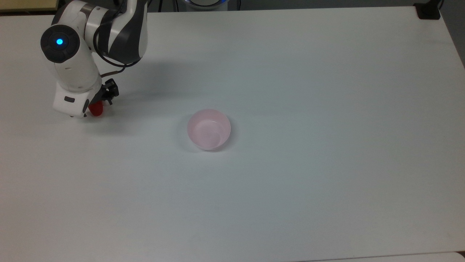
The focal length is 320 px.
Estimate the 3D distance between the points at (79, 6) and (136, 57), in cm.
14.4
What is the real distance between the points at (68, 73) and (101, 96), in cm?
18.5
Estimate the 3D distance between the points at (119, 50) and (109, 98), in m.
0.256
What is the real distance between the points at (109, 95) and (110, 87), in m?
0.047
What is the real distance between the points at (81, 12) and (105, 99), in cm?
27.1
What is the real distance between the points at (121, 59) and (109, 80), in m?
0.185
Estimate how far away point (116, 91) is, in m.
0.866
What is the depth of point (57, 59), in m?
0.588
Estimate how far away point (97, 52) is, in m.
0.683
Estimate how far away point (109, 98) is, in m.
0.887
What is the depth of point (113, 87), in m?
0.845
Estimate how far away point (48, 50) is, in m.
0.584
